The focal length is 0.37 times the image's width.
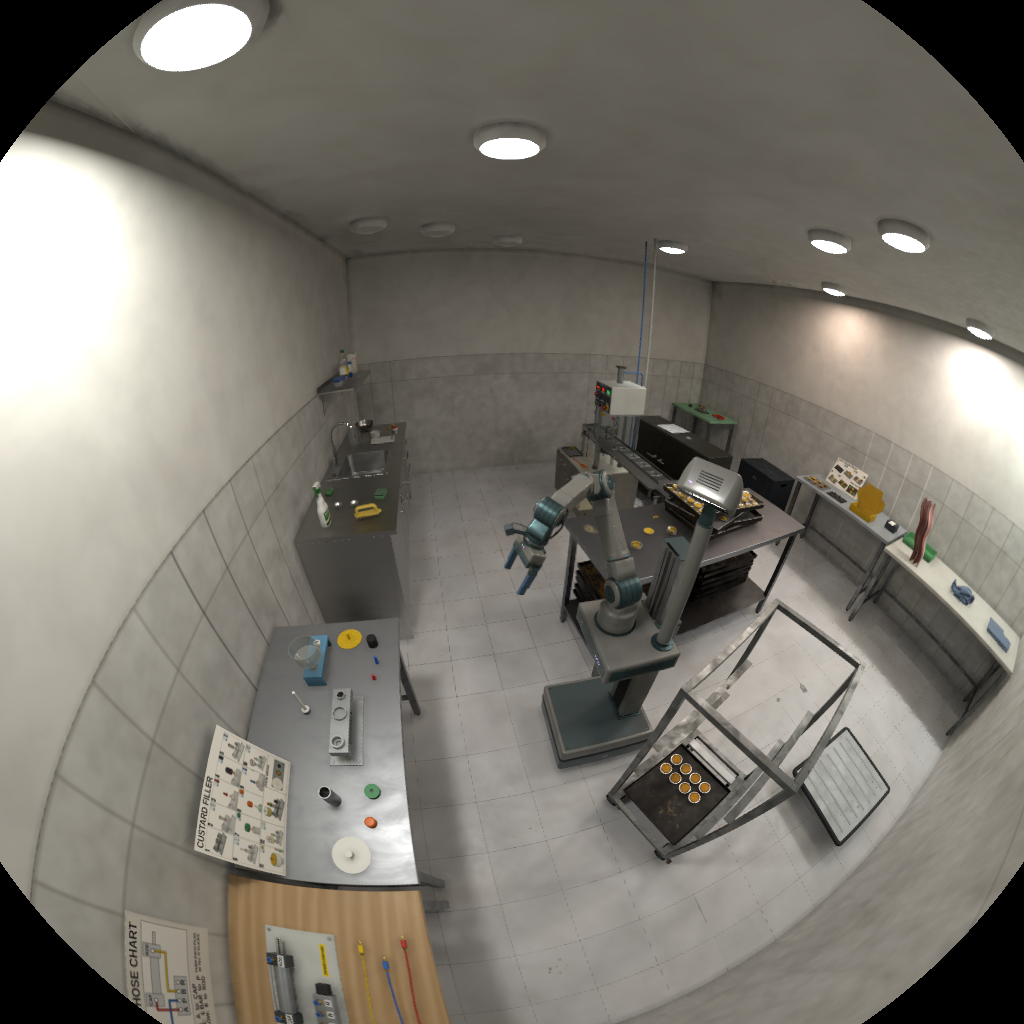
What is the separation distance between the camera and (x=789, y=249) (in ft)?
5.543

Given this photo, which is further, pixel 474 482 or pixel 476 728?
pixel 474 482

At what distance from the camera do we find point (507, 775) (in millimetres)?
1622

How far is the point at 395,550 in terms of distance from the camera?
2153mm

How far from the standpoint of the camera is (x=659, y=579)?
51.49 inches

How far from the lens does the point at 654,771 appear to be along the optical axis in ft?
4.784

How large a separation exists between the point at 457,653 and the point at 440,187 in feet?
9.449

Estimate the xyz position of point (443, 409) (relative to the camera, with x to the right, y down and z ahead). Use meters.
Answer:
(-0.839, -1.255, 4.410)

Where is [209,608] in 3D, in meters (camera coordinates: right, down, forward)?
(-1.040, 0.332, 0.961)

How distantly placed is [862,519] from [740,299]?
3276 mm

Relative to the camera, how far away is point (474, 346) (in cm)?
410.7

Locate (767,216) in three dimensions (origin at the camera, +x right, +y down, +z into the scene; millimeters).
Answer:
(1429, -1652, 1268)

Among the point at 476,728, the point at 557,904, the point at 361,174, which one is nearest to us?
the point at 557,904

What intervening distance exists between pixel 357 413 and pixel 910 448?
5.939 meters

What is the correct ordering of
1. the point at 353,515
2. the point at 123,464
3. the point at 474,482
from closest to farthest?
the point at 123,464 → the point at 353,515 → the point at 474,482

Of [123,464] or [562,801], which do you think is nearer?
[123,464]

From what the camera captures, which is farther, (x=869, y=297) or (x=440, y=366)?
(x=440, y=366)

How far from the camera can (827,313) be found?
2.582m

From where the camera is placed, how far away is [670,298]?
4.232m

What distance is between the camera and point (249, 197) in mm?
1014

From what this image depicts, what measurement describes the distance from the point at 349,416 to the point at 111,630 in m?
3.512

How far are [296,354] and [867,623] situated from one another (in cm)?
516.6

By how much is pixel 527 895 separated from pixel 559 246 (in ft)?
16.944
